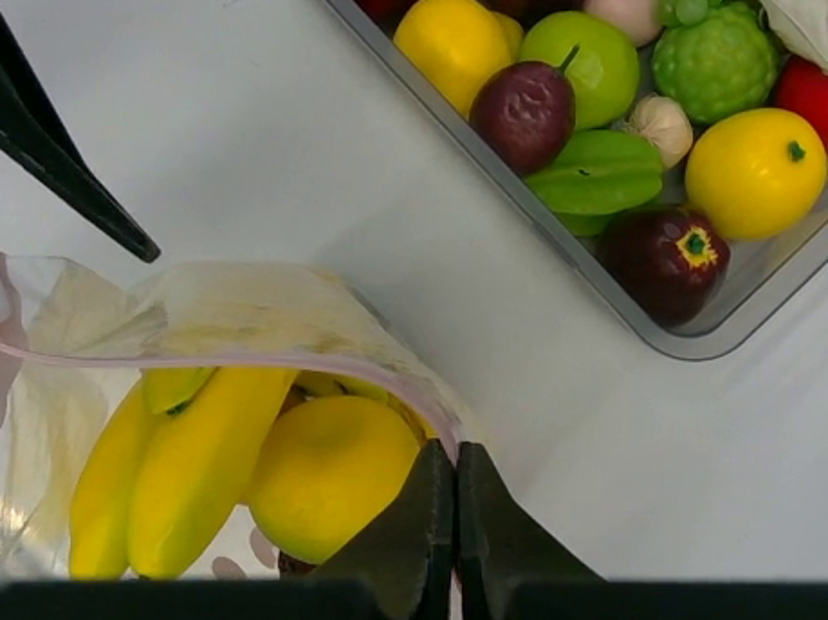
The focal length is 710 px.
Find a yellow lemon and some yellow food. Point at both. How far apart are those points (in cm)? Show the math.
Yellow lemon: pixel (450, 36), depth ≈ 41.0 cm
Yellow food: pixel (197, 465), depth ≈ 21.1 cm
Difference in the image plane ≈ 23.3 cm
Depth difference = 41.0 - 21.1 = 19.9 cm
Straight-line distance = sqrt(difference in the image plane^2 + depth difference^2) = sqrt(23.3^2 + 19.9^2) = 30.6 cm
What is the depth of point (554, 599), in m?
0.033
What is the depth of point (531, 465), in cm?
45.0
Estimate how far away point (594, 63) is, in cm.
41.4
